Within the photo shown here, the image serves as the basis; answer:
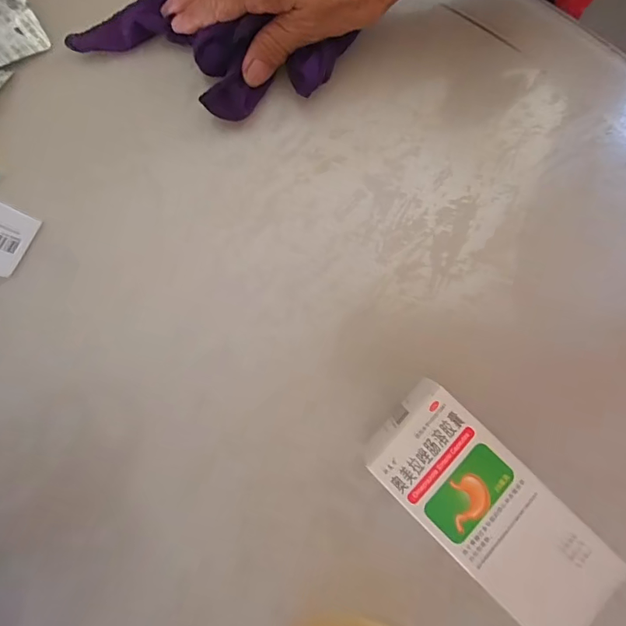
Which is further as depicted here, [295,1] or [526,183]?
[526,183]

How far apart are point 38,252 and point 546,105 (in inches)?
13.60

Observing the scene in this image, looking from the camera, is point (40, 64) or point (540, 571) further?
point (40, 64)

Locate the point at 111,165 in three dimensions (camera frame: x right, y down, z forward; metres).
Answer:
(-0.135, -0.102, 0.296)

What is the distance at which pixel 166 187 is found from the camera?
0.292 meters

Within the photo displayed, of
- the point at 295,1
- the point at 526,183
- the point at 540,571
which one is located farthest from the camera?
the point at 526,183

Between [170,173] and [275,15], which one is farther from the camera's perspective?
[170,173]

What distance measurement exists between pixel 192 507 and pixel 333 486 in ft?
0.266

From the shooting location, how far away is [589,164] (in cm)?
26.8

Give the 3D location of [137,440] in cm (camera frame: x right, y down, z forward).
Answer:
(-10.2, 7.2, 27.4)

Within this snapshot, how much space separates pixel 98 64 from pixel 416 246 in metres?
0.253

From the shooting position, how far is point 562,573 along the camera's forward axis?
0.646ft

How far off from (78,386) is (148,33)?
0.237 metres

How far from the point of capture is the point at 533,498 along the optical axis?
198mm

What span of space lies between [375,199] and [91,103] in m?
0.208

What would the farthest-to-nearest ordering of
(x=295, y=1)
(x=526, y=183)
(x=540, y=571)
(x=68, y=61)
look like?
(x=68, y=61)
(x=526, y=183)
(x=295, y=1)
(x=540, y=571)

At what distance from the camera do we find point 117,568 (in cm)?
26.9

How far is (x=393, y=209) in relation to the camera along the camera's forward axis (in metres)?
0.273

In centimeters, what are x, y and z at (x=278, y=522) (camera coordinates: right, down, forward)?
(-1.8, 11.5, 26.2)

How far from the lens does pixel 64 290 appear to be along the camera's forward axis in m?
0.287

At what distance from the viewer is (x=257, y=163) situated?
28.5 cm

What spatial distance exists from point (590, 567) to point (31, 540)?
0.290 metres

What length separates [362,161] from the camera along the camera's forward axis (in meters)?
0.280
